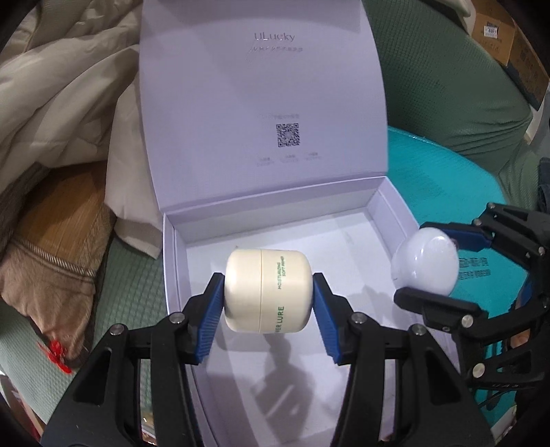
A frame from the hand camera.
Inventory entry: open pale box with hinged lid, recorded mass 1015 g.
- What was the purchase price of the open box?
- Cannot be determined from the photo.
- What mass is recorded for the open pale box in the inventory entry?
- The recorded mass is 1015 g.
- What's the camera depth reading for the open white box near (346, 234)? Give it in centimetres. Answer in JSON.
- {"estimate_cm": 21.3}
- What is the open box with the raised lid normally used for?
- It is normally used for storing or packaging items.
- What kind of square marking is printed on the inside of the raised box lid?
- A black-and-white QR-style code.
